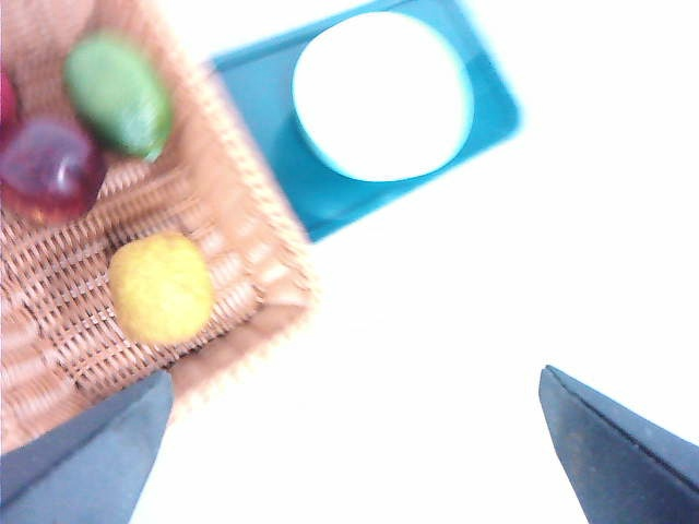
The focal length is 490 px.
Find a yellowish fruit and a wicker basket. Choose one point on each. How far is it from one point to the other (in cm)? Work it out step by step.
Yellowish fruit: pixel (160, 287), depth ≈ 29.5 cm
Wicker basket: pixel (66, 283), depth ≈ 32.9 cm
Gap in the image plane ≈ 7.5 cm
Depth gap = 32.9 − 29.5 = 3.4 cm
Straight-line distance = √(gap in the image plane² + depth gap²) = √(7.5² + 3.4²) = 8.2 cm
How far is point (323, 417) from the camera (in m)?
0.367
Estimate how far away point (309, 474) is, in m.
0.357
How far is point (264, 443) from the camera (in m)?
0.353
